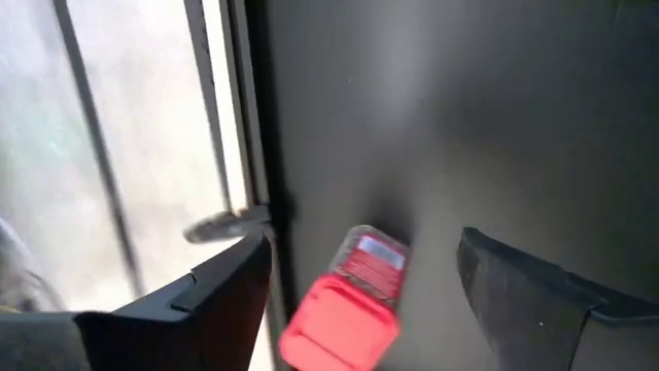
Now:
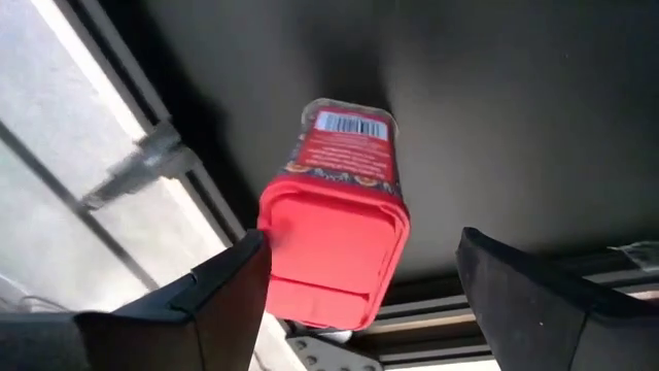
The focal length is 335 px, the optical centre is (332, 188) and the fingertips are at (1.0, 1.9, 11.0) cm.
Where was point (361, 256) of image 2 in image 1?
[360, 340]
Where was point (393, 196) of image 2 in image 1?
[392, 308]
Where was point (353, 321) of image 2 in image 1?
out of view
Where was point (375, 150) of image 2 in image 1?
[391, 275]
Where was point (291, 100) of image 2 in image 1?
[346, 215]
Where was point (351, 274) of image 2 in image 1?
[348, 349]
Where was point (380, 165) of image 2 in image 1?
[391, 286]
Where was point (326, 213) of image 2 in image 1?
[350, 307]
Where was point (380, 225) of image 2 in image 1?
[379, 324]
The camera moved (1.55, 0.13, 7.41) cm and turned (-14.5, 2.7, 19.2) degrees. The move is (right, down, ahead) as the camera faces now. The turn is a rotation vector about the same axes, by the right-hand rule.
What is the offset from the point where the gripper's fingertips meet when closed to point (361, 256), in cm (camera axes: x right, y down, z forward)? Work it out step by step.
Match in image 1: (360, 340)
Lens distortion: small, but there's too little parallax to triangulate reliably
Estimated depth ≈ 10.6 cm
Right of the camera = (x − centre x) × depth / focal length = (361 − 332) × 10.6 / 335 = 0.9 cm
Down from the camera = (y − centre y) × depth / focal length = (256 − 188) × 10.6 / 335 = 2.2 cm
From the fingertips = (right, down, depth) − fingertips = (0.9, 2.2, 10.6) − (1.0, 1.9, 11.0) = (-0.1, 0.3, -0.4) cm
Would the fingertips close on that exact spot? yes
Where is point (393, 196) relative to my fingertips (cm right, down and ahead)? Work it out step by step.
Match in image 1: (392, 308)
Lens distortion: small
Corrected for the turn = (392, 308) rotated by (14.5, -2.7, -19.2) degrees = (394, 197)
Parallax in x = 394 − 393 = 1 px, too small to triangulate
Estimated depth ≈ 10.1 cm
Right of the camera = (x − centre x) × depth / focal length = (393 − 332) × 10.1 / 335 = 1.8 cm
Down from the camera = (y − centre y) × depth / focal length = (196 − 188) × 10.1 / 335 = 0.2 cm
From the fingertips = (right, down, depth) − fingertips = (1.8, 0.2, 10.1) − (1.0, 1.9, 11.0) = (0.8, -1.7, -0.9) cm
Would the fingertips close on that exact spot? no
